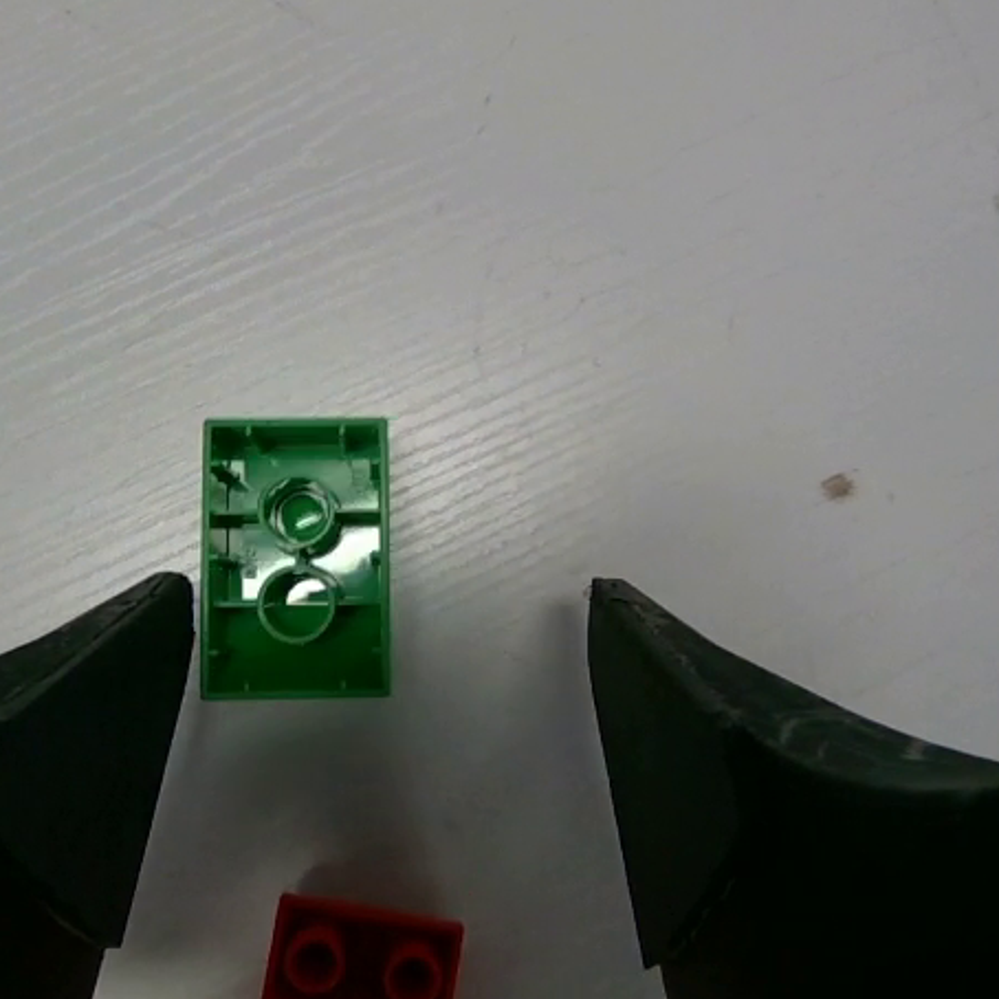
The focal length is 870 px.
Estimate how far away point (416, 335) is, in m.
0.176
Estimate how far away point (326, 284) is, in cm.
17.6
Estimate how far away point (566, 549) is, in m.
0.172
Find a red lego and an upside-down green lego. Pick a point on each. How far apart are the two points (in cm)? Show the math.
Red lego: at (366, 958), depth ≈ 14.4 cm
Upside-down green lego: at (298, 557), depth ≈ 14.9 cm
Gap in the image plane ≈ 6.8 cm
Depth gap = 14.9 - 14.4 = 0.5 cm
Distance = sqrt(gap in the image plane^2 + depth gap^2) = sqrt(6.8^2 + 0.5^2) = 6.8 cm
